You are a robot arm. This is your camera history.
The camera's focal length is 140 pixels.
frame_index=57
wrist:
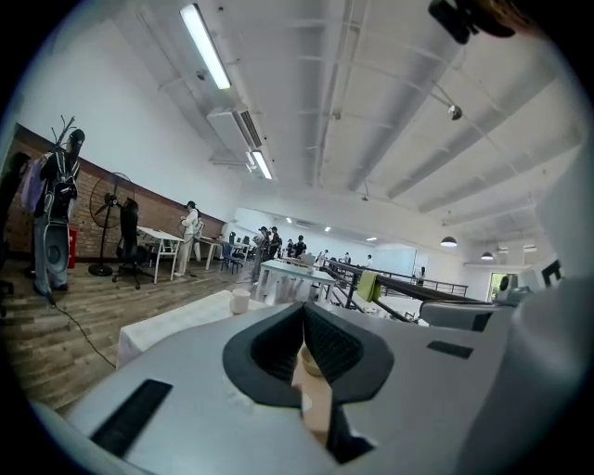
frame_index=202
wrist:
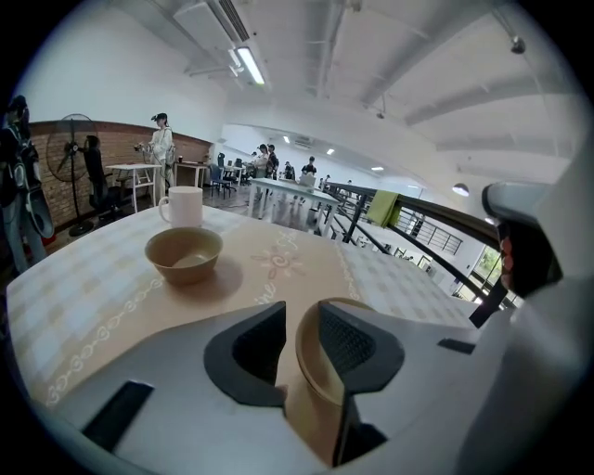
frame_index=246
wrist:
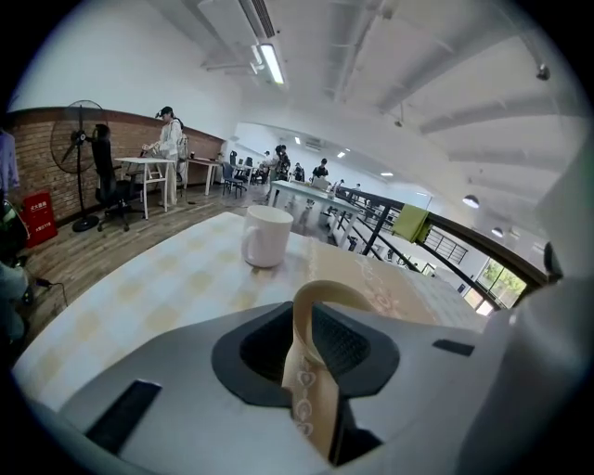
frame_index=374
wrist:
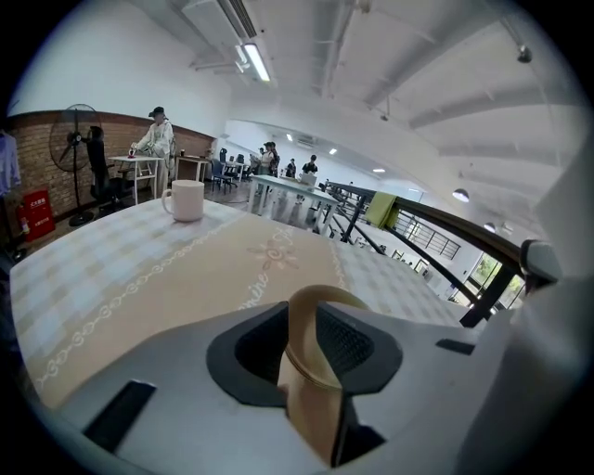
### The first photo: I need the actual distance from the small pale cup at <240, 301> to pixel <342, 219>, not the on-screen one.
4.44 m.

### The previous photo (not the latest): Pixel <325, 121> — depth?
3.15 m.

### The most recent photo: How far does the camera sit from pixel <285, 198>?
4.70 m.

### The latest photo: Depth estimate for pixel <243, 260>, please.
0.25 m.

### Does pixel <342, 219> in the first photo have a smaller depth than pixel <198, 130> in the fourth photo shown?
No.

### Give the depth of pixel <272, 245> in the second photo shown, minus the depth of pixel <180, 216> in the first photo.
-2.29 m.

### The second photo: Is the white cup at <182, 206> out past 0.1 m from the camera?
Yes.

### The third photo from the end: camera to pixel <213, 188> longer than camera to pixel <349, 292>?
Yes.

